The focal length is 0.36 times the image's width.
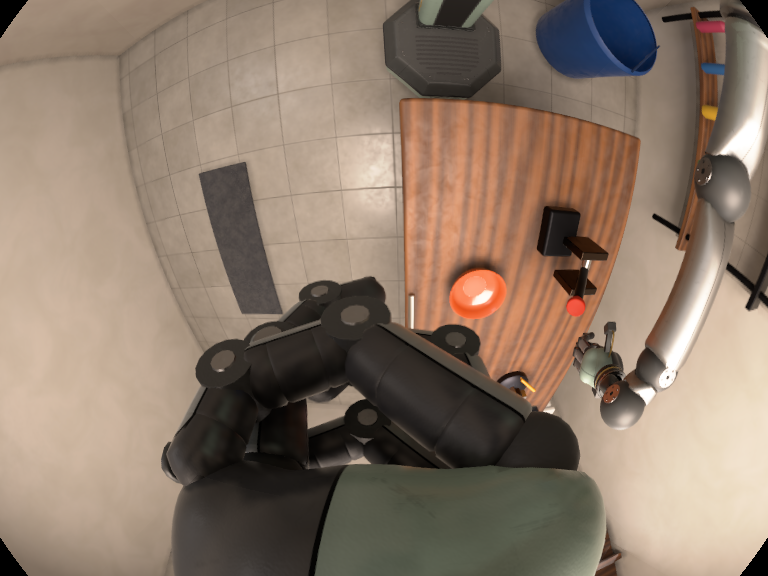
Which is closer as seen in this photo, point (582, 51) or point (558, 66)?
point (582, 51)

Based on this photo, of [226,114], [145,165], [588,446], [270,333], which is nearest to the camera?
[270,333]

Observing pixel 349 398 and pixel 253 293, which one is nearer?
pixel 253 293

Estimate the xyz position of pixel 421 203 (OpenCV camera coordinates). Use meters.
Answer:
(0.095, -0.214, 0.674)

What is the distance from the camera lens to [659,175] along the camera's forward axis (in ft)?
3.150

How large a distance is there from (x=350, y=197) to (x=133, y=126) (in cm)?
174.4

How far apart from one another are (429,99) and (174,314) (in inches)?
96.55

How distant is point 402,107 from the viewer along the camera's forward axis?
54.5cm

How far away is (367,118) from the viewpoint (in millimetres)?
1234

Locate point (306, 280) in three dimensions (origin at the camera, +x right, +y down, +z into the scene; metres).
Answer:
(-0.514, -0.050, 1.783)

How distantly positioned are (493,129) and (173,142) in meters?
1.850

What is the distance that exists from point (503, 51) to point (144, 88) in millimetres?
2238

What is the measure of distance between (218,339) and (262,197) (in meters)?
1.438

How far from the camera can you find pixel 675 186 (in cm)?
85.1

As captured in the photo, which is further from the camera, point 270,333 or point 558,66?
point 558,66

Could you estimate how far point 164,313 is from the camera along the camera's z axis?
177.9 centimetres

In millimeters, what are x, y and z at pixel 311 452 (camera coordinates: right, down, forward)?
(-25, 56, 80)

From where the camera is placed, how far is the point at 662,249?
104.0cm

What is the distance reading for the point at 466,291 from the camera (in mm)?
805

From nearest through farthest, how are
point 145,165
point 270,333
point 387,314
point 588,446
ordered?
point 387,314 < point 270,333 < point 145,165 < point 588,446

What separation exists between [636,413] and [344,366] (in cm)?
43.3

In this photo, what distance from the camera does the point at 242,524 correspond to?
0.024m

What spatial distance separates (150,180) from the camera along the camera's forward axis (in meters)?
1.365
